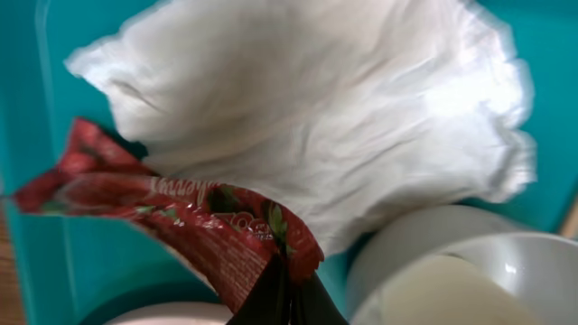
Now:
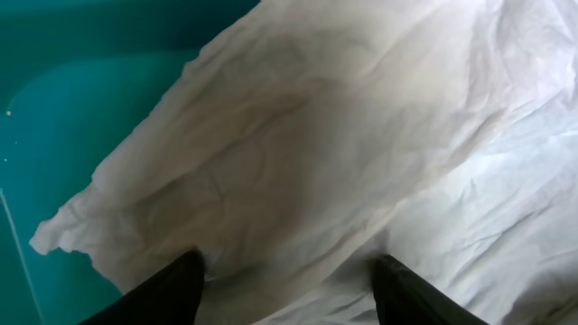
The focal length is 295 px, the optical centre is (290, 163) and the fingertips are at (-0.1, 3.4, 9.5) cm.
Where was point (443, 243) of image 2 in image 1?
[345, 149]
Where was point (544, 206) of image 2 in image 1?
[411, 138]
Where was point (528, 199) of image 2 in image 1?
[404, 132]
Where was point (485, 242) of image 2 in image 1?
[371, 154]
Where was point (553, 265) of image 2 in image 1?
[409, 182]
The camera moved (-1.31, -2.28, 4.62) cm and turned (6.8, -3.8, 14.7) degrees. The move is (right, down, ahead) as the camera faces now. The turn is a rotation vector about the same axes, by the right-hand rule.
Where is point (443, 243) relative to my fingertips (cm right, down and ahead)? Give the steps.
Same point in image 1: (345, 149)
Lens distortion: small
Without the rotation = (345, 149) rotated by (-6.8, 3.8, -14.7) degrees = (364, 168)
Shift in x = 364 − 443 = -79 px
Pixels from centre = 364 − 290 = 74 px
Depth = (focal length × move right − pixels from centre × move ahead) ÷ shift = (295 × (-1.31) − 74 × 4.62) ÷ (-79) = (-386.45 − 341.88) ÷ (-79) = -728.33 ÷ (-79) = 9.2 cm
Right of the camera = (x − centre x) × depth ÷ focal length = (443 − 290) × 9.2 ÷ 295 = 4.8 cm
Down from the camera = (y − centre y) × depth ÷ focal length = (243 − 163) × 9.2 ÷ 295 = 2.5 cm
From the fingertips = (right, down, depth) − fingertips = (4.8, 2.5, 9.2) − (-0.1, 3.4, 9.5) = (4.9, -0.9, -0.3) cm
If I closed now, would that point be between the fingertips? maybe
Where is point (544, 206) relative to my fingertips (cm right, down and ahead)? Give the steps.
Same point in image 1: (411, 138)
Lens distortion: small
Without the rotation = (411, 138) rotated by (-6.8, 3.8, -14.7) degrees = (427, 139)
Shift in x = 427 − 544 = -117 px
Pixels from centre = 427 − 290 = 137 px
Depth = (focal length × move right − pixels from centre × move ahead) ÷ shift = (295 × (-1.31) − 137 × 4.62) ÷ (-117) = (-386.45 − 632.94) ÷ (-117) = -1019.39 ÷ (-117) = 8.7 cm
Right of the camera = (x − centre x) × depth ÷ focal length = (544 − 290) × 8.7 ÷ 295 = 7.5 cm
Down from the camera = (y − centre y) × depth ÷ focal length = (206 − 163) × 8.7 ÷ 295 = 1.3 cm
From the fingertips = (right, down, depth) − fingertips = (7.5, 1.3, 8.7) − (-0.1, 3.4, 9.5) = (7.6, -2.1, -0.8) cm
If I closed now, would that point be between the fingertips? no
